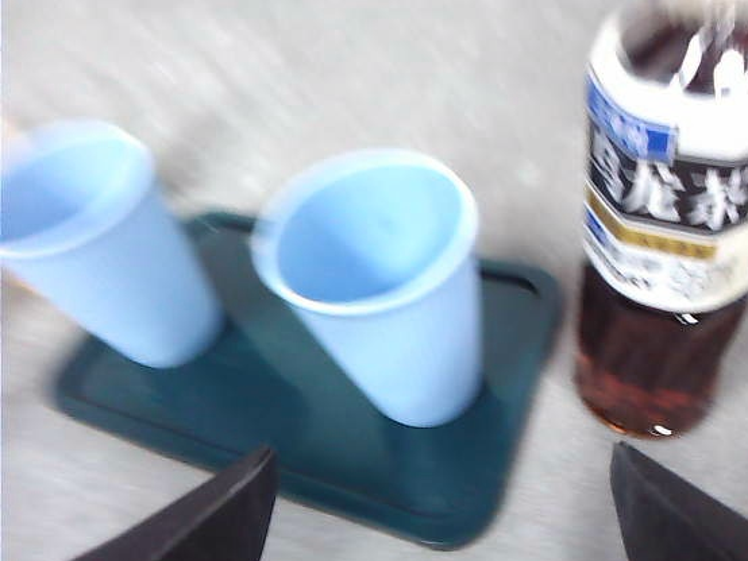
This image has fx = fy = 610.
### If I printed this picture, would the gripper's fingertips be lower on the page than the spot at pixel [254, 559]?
no

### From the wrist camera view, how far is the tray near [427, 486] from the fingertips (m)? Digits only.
0.164

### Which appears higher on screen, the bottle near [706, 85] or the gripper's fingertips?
the bottle near [706, 85]

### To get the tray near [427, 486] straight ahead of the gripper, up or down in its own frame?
down

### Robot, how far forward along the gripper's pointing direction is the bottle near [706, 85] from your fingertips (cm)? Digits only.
5.2

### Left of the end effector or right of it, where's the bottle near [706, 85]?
right

